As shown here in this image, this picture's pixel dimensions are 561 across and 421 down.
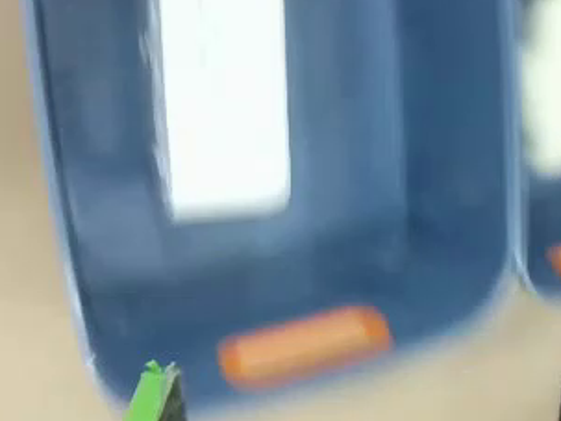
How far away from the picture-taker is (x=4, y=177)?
0.300m

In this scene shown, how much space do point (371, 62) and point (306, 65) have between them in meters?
0.037

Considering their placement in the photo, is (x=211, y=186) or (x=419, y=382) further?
(x=419, y=382)

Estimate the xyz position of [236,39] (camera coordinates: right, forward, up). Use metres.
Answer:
(-0.017, 0.243, 0.063)

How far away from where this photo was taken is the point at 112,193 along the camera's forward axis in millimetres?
313

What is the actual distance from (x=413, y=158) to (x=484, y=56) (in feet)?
0.270

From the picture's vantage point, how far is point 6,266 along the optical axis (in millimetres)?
307

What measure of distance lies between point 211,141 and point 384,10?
0.149 m

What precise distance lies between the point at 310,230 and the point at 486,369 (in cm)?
18.2

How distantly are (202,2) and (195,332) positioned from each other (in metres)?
0.158

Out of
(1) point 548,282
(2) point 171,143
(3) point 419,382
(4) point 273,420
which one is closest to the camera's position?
(2) point 171,143

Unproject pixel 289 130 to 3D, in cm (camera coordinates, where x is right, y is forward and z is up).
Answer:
(0.4, 34.0, 4.0)

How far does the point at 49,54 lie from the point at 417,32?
182 mm

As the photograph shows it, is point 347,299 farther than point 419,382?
No

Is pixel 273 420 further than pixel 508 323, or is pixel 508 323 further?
pixel 508 323

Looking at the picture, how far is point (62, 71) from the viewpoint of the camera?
29.2cm

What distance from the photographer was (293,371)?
0.283 meters

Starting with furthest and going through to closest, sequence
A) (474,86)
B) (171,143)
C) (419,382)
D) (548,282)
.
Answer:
(419,382), (548,282), (474,86), (171,143)

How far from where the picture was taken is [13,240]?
1.006 feet

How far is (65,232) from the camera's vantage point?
0.221 meters

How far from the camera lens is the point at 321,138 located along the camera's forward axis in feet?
1.140

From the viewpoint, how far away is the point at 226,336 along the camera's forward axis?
1.027ft

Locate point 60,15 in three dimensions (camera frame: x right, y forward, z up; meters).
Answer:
(-0.101, 0.286, 0.087)
